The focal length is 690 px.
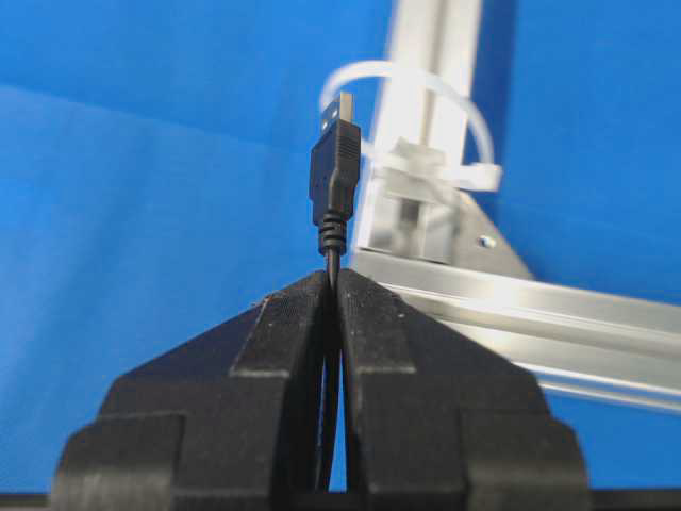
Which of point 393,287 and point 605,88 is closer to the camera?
point 393,287

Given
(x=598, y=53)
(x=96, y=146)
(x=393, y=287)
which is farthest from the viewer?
(x=598, y=53)

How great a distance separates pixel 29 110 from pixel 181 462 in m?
0.22

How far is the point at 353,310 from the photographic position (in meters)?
0.12

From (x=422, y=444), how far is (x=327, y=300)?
0.06 m

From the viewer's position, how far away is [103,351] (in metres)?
0.23

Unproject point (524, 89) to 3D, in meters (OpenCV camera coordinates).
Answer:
(0.076, -0.071, 0.281)

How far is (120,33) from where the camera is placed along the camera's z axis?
0.28 metres

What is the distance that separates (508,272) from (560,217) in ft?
0.16

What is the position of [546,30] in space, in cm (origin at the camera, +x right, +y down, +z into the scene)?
(8.9, -10.0, 29.3)

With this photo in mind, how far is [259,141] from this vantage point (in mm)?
263

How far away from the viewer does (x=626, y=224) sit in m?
0.26

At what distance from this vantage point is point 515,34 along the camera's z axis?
0.954 feet

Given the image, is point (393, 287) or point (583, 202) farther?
point (583, 202)

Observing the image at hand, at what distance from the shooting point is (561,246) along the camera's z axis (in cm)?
25.7

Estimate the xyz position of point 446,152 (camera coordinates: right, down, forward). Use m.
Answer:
(0.037, -0.038, 0.235)

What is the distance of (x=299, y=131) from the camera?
0.871 feet

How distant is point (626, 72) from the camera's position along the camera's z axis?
28.9 cm

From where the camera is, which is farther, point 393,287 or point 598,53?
point 598,53

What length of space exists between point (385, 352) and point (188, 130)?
0.18 m

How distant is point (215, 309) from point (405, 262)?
6.8 cm

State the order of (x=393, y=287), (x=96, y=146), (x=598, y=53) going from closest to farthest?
(x=393, y=287) < (x=96, y=146) < (x=598, y=53)
